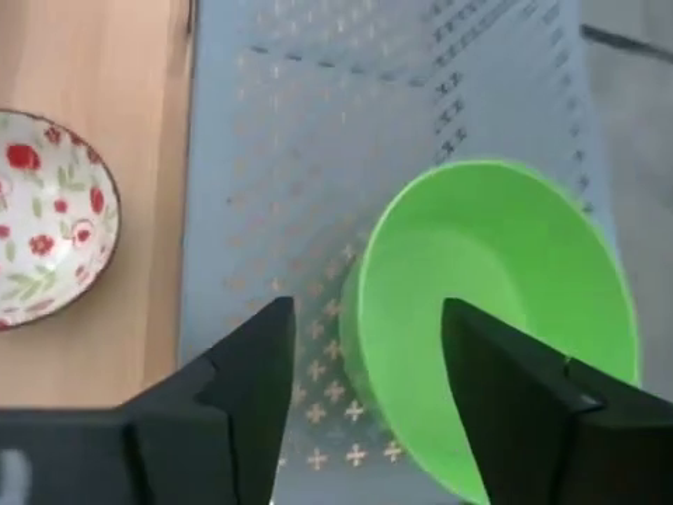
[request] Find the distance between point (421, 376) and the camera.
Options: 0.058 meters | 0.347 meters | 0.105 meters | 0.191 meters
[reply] 0.191 meters
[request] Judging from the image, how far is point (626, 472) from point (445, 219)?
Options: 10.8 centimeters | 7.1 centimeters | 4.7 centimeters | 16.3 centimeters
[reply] 16.3 centimeters
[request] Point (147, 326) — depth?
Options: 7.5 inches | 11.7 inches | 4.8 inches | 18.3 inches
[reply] 11.7 inches
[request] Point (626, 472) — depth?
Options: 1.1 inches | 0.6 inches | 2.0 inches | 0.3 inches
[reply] 2.0 inches
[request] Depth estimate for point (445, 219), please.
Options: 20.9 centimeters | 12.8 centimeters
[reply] 20.9 centimeters
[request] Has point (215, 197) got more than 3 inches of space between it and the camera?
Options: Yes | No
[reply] Yes
